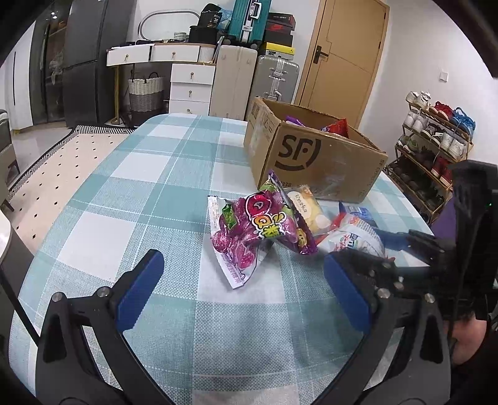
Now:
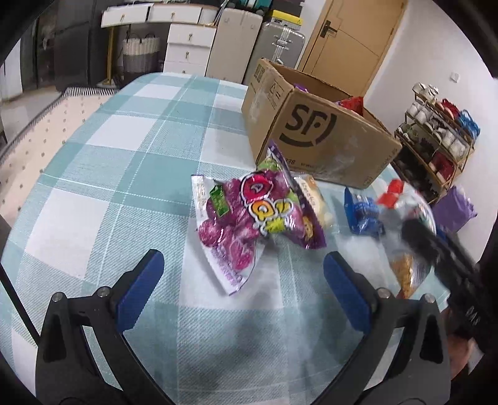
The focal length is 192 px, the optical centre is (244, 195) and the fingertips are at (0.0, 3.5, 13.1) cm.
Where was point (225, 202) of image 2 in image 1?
[234, 217]
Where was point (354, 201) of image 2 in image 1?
[347, 212]
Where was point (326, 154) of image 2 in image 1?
[318, 175]
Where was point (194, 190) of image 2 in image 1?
[210, 208]
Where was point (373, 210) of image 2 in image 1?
[366, 218]
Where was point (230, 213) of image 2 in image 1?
[237, 225]
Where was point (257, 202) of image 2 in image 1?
[259, 216]
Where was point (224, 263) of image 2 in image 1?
[231, 265]
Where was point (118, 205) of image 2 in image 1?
[144, 225]
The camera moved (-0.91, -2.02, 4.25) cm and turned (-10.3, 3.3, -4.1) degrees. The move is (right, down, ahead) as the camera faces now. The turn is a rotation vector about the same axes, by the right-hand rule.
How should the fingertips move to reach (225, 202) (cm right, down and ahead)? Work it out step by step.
Match in image 1: (234, 217)
Lens distortion: small
Without the rotation = (234, 217) rotated by (10.3, -3.3, 4.1) degrees = (223, 181)
Shift in y = 181 - 202 = -21 px
Pixels from centre = 181 - 195 = -14 px
Depth = (focal length * move down - pixels from centre * move ahead) / shift = (192 * (-2.02) - (-14) * 4.25) / (-21) = (-387.84 - (-59.5)) / (-21) = -328.34 / (-21) = 15.6 cm
Right of the camera = (x - centre x) * depth / focal length = (225 - 244) * 15.6 / 192 = -1.5 cm
Down from the camera = (y - centre y) * depth / focal length = (202 - 195) * 15.6 / 192 = 0.6 cm
Offset = (right, down, depth) - fingertips = (-1.5, 0.6, 15.6) - (0.0, 3.5, 13.1) = (-1.5, -2.9, 2.5) cm
Would the fingertips close on that exact spot? no
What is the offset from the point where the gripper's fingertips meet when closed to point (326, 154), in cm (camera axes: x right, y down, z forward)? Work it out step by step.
Match in image 1: (318, 175)
Lens distortion: too large to triangulate
Depth by eye ~ 24.9 cm
Right of the camera ~ 11.7 cm
Down from the camera ~ -5.8 cm
Offset = (right, down, depth) - fingertips = (11.7, -5.8, 24.9) - (0.0, 3.5, 13.1) = (11.7, -9.3, 11.8) cm
Would the fingertips close on that exact spot? no
